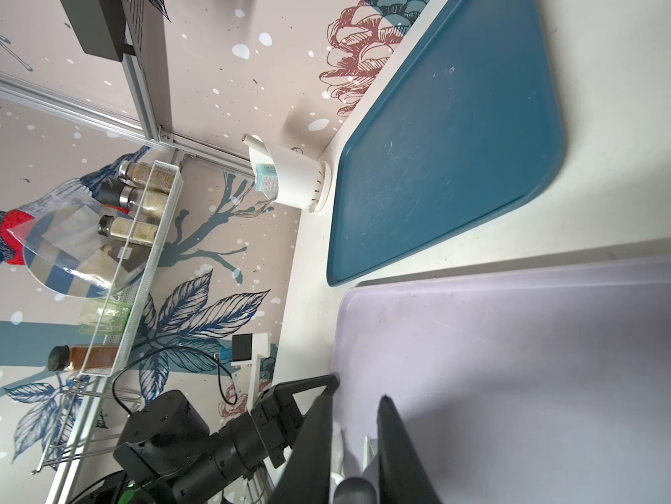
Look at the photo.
The distance from the camera to the teal tray at column 440, row 144 is 29 cm.
A straight line from the teal tray at column 440, row 144 to the spot at column 206, row 324 would be 72 cm long.
The spot at column 69, row 248 has a depth from the camera of 62 cm.
